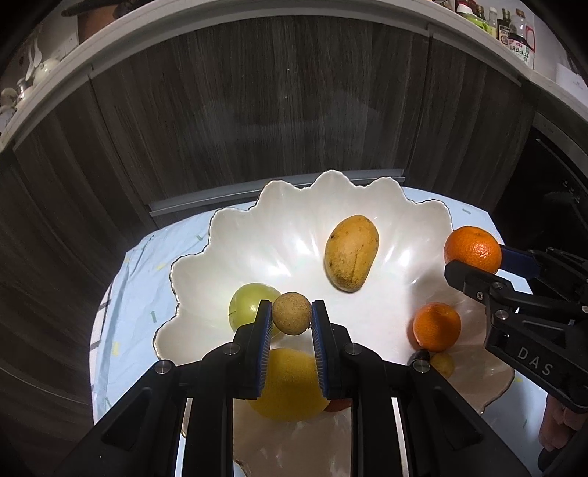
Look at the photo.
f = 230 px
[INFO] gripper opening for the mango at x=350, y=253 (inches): 1.9
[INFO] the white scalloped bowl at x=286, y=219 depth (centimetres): 22.5
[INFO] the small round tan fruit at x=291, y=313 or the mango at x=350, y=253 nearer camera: small round tan fruit
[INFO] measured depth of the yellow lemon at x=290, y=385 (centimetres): 11.8
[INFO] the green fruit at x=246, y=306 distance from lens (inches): 6.2
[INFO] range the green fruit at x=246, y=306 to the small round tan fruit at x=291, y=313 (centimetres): 5.8
